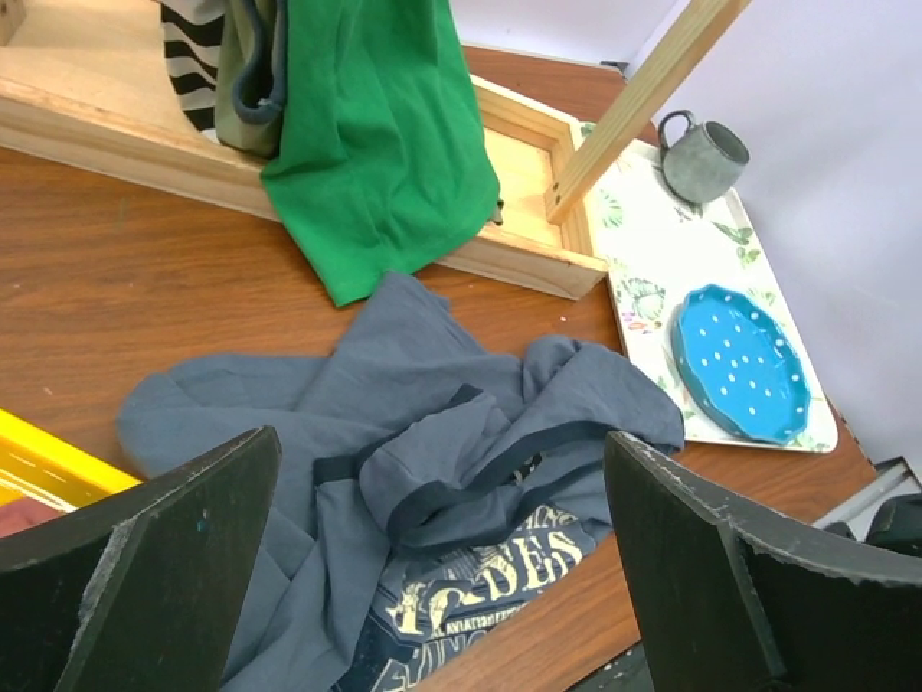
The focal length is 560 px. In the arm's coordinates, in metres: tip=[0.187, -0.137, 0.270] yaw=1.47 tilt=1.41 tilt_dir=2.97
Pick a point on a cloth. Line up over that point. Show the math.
Cloth: pixel (427, 443)
Where the gripper would land: (294, 578)
Error right in the image ≈ 0.060 m
Error up in the image ≈ 0.074 m
Image right, in the arm's axes = (cos(yaw), sin(yaw)) = (cos(1.47), sin(1.47)) = (0.101, 0.995)
Image up, in the arm's axes = (-sin(yaw), cos(yaw)) = (-0.995, 0.101)
Move = error right × image right + error up × image up = 0.060 × (0.101, 0.995) + 0.074 × (-0.995, 0.101) = (-0.068, 0.067) m
Goal = tip + move = (0.187, -0.137) + (-0.068, 0.067) = (0.119, -0.070) m
Length of the move = √((-0.068)² + 0.067²) = 0.095 m
Lined up already (within 0.02 m)? 0.095 ≥ 0.02, so no
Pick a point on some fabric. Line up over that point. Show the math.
Fabric: pixel (382, 180)
Where the gripper would land: (294, 578)
Error right in the image ≈ 0.018 m
Error up in the image ≈ 0.304 m
Image right, in the arm's axes = (cos(yaw), sin(yaw)) = (cos(1.47), sin(1.47)) = (0.101, 0.995)
Image up, in the arm's axes = (-sin(yaw), cos(yaw)) = (-0.995, 0.101)
Move = error right × image right + error up × image up = 0.018 × (0.101, 0.995) + 0.304 × (-0.995, 0.101) = (-0.301, 0.049) m
Goal = tip + move = (0.187, -0.137) + (-0.301, 0.049) = (-0.114, -0.088) m
Length of the move = √((-0.301)² + 0.049²) = 0.305 m
Lined up already (within 0.02 m)? 0.305 ≥ 0.02, so no
